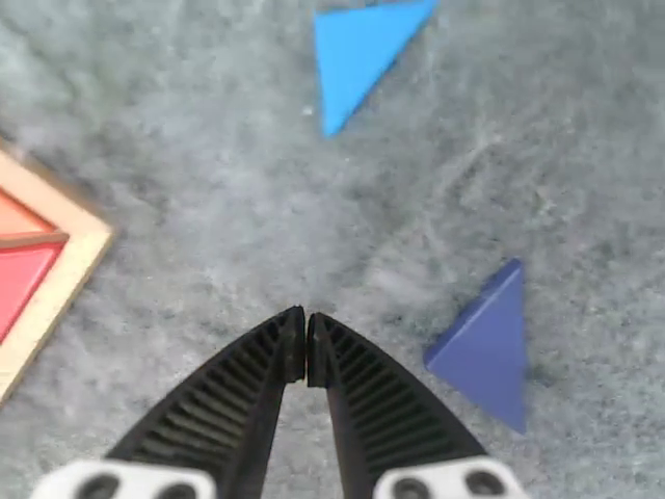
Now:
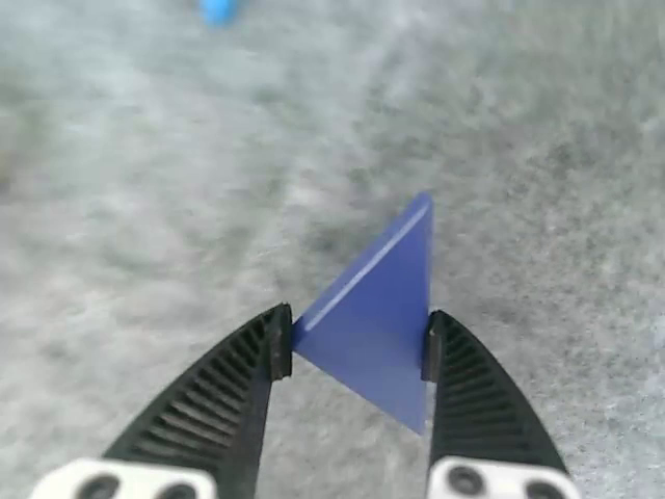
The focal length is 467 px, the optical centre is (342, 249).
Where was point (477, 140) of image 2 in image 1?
[535, 231]
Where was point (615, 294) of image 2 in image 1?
[647, 363]
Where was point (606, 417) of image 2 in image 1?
[633, 472]
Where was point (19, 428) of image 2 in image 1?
hidden
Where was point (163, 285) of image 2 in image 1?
hidden
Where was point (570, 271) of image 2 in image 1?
[610, 343]
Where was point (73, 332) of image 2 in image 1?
[168, 383]
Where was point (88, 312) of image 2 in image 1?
[184, 366]
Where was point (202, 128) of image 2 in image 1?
[300, 215]
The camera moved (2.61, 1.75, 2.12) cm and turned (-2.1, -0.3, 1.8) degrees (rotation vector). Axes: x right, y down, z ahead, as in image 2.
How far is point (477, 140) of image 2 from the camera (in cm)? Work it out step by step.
Match in image 1: (535, 231)
Lens distortion: small
With the camera's turn undone = (535, 231) rotated by (2.1, 0.3, -1.8) degrees = (537, 208)
Parallax in y = 208 - 140 = 68 px
Pixels from centre = 208 - 249 = -41 px
Depth = (focal length * move down - pixels from centre * move ahead) / parallax = (467 * 1.75 - (-41) * 2.12) / 68 = (817.25 - (-86.92)) / 68 = 904.17 / 68 = 13.3 cm
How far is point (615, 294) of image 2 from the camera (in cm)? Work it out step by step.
Match in image 1: (647, 363)
Lens distortion: small
With the camera's turn undone = (647, 363) rotated by (2.1, 0.3, -1.8) degrees = (651, 336)
Parallax in y = 336 - 294 = 42 px
Pixels from centre = 336 - 249 = 87 px
Depth = (focal length * move down - pixels from centre * move ahead) / parallax = (467 * 1.75 - 87 * 2.12) / 42 = (817.25 - 184.44) / 42 = 632.81 / 42 = 15.1 cm
